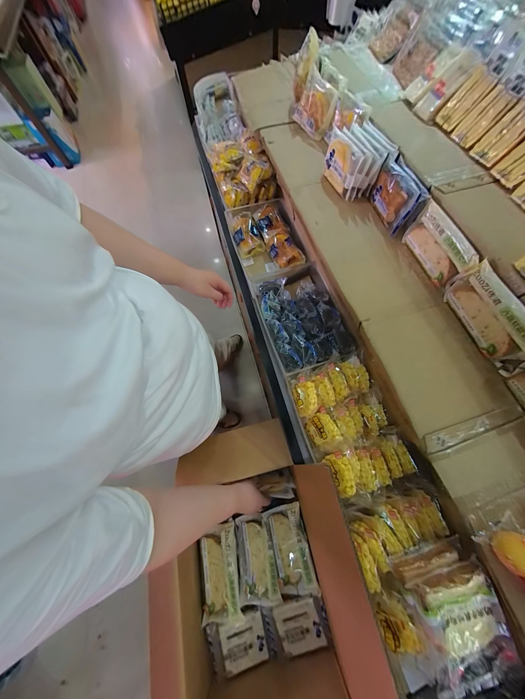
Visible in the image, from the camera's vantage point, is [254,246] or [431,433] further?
[254,246]

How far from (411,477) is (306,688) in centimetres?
47.5

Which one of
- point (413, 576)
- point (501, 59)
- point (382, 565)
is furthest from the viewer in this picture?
point (501, 59)

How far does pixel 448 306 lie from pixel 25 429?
67.0 centimetres

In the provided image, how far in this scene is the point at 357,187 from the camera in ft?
1.968

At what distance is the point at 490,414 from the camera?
405 mm

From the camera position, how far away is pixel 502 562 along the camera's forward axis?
1.055 ft

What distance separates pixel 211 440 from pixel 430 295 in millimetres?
642

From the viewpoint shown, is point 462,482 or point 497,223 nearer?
point 462,482

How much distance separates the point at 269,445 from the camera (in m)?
0.607

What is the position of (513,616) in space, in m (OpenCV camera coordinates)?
(0.354, 0.376, 0.322)

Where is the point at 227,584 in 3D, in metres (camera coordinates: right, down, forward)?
(-0.085, 0.576, 0.559)

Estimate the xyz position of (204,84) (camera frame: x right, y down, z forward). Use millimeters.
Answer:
(-270, -1235, 1067)

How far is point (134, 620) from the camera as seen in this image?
103.3 centimetres

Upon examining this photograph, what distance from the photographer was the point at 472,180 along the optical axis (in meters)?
0.488

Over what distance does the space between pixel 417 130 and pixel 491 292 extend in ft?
1.590

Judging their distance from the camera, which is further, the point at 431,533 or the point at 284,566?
the point at 284,566

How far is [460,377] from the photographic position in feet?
1.424

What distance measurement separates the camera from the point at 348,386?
0.538 meters

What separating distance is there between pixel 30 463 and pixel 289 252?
696 millimetres

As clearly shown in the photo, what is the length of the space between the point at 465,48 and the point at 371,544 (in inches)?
41.07

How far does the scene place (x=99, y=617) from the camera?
105.7cm

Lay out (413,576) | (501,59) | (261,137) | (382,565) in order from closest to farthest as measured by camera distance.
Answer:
(413,576)
(382,565)
(501,59)
(261,137)
